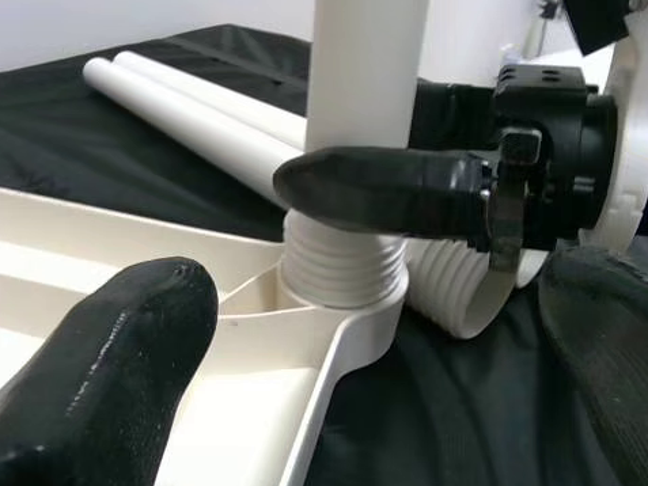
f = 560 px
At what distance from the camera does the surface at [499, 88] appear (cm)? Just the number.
16.3
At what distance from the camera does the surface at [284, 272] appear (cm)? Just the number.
22.8
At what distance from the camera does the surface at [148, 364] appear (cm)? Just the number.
7.1
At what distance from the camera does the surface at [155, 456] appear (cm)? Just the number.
7.8
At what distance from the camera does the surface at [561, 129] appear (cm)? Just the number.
15.8
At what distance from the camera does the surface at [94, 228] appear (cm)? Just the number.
27.1
